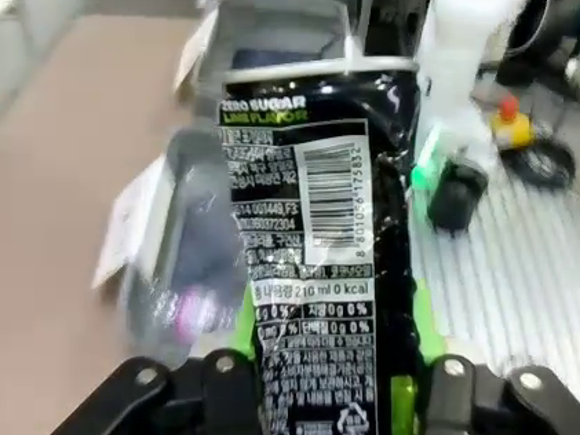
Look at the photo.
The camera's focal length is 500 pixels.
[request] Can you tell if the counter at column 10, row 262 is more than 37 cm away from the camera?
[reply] Yep
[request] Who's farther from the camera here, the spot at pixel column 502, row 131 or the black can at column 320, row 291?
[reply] The spot at pixel column 502, row 131
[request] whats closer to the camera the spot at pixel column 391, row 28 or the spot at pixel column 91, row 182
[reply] The spot at pixel column 91, row 182
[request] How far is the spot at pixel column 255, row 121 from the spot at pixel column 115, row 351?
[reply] 46.1 cm
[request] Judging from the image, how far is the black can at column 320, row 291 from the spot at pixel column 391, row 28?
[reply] 229.0 cm
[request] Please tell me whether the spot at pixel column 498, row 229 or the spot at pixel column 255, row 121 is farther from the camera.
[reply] The spot at pixel column 498, row 229
